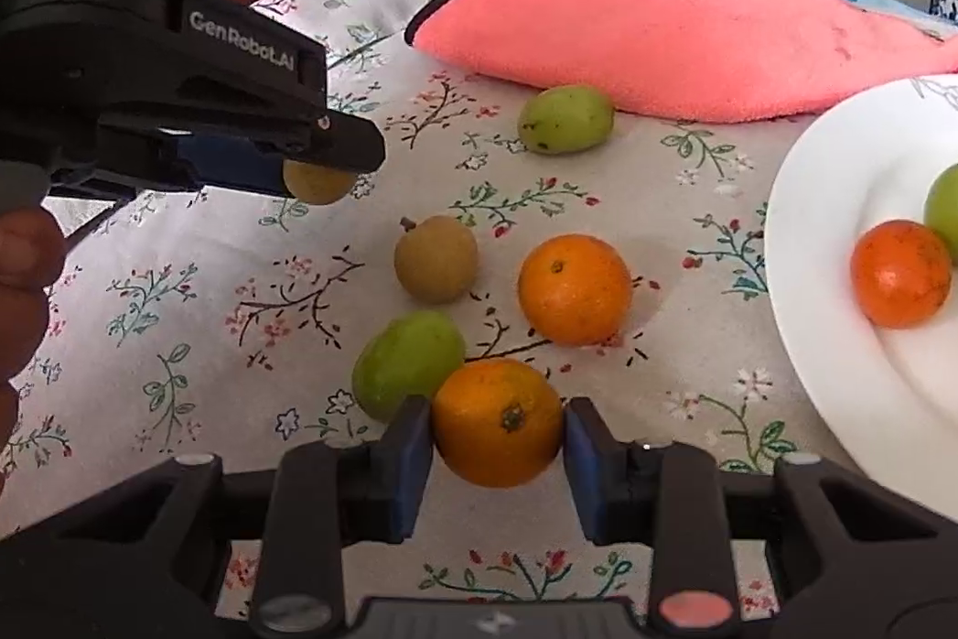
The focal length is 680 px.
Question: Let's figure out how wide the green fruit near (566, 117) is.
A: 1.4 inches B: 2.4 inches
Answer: A: 1.4 inches

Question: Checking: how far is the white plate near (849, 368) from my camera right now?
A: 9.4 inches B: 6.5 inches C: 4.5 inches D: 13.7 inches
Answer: B: 6.5 inches

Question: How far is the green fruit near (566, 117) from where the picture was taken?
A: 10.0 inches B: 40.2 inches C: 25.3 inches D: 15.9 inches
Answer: A: 10.0 inches

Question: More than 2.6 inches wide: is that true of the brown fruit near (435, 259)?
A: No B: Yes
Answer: A: No

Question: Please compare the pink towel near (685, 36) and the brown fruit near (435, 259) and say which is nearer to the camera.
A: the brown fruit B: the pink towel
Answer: A: the brown fruit

